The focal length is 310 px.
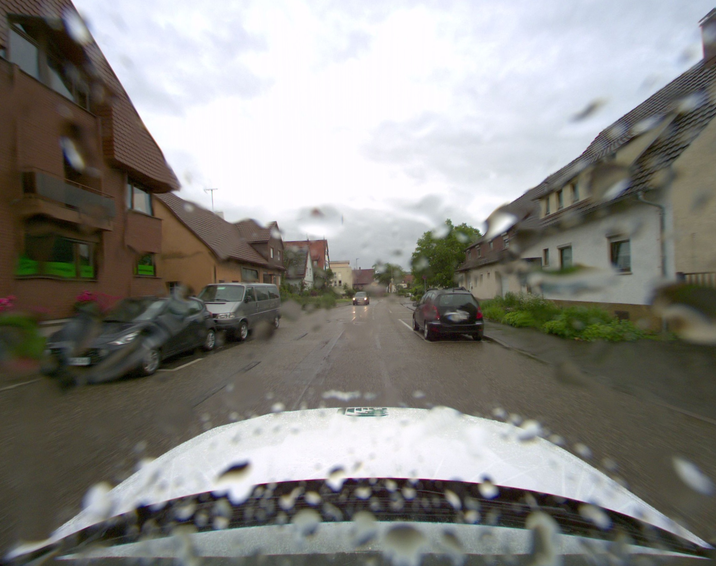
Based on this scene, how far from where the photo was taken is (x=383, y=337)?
10149mm

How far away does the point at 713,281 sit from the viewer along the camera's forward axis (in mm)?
8214

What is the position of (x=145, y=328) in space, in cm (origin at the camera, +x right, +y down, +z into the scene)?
(-400, 86, 575)

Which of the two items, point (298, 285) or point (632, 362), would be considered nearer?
point (632, 362)

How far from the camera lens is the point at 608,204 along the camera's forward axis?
10.7 metres

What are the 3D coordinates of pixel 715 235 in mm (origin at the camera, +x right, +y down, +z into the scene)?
(9537, -1250, 8256)

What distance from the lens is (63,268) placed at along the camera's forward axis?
10175 millimetres

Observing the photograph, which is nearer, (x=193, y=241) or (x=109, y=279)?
(x=109, y=279)

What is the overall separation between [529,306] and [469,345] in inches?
168

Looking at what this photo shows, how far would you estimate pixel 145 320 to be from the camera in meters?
5.84

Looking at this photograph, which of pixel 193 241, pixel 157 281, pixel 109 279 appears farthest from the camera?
pixel 193 241

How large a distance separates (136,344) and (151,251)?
1030cm

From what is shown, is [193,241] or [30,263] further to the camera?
[193,241]

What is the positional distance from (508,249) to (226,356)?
60.9ft

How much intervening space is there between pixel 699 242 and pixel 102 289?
18.9 meters

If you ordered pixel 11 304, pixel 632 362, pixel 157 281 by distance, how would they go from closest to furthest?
pixel 632 362 → pixel 11 304 → pixel 157 281

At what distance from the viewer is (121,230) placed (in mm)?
12456

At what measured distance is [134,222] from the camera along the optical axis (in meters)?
13.2

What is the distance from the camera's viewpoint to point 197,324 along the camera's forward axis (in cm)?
745

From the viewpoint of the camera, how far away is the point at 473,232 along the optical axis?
116 feet

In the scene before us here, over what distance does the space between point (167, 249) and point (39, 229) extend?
1025cm

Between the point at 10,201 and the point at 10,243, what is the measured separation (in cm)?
117

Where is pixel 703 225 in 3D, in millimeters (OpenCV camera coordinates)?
(9235, -1506, 8296)
